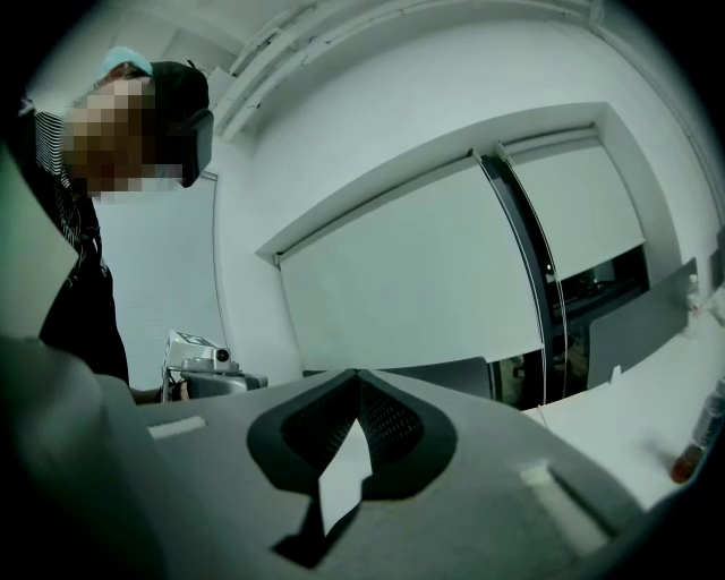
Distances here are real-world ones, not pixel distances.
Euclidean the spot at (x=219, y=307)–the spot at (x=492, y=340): 119.4 centimeters
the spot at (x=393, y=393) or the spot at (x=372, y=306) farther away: The spot at (x=372, y=306)
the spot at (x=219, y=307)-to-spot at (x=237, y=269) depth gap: 10.8 centimeters
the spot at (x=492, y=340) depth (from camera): 50.2 centimeters
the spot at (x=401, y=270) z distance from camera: 66.4 centimeters
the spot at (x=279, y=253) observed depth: 101.2 centimeters
